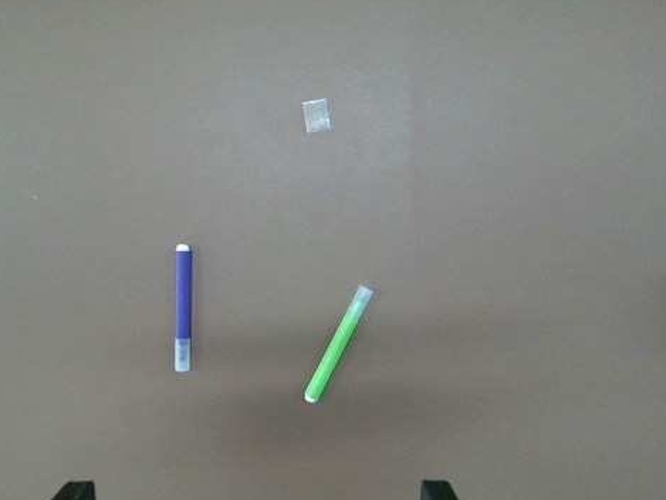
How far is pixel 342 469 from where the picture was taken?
0.578 metres

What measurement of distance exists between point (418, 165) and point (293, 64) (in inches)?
6.15

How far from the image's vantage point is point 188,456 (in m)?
0.578

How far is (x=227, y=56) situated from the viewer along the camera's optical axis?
0.545m

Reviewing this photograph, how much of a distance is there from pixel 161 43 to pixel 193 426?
1.301 ft

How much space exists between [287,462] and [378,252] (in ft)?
0.805

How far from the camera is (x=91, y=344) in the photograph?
0.569 meters

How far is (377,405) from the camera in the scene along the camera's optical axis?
0.572 metres

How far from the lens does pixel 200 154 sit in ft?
1.813

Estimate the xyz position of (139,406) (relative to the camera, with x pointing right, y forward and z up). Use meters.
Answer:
(-0.210, 0.574, -0.170)

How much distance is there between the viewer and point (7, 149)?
553 mm

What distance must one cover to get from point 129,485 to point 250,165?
375 millimetres

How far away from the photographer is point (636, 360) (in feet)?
1.859

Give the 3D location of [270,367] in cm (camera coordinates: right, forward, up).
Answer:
(-6.6, 57.0, -12.3)

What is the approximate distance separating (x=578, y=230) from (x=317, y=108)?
282 millimetres

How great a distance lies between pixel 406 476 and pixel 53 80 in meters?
0.550

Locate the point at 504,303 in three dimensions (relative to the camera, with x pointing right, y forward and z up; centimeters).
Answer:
(17.2, 56.3, -5.4)

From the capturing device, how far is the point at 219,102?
548 mm
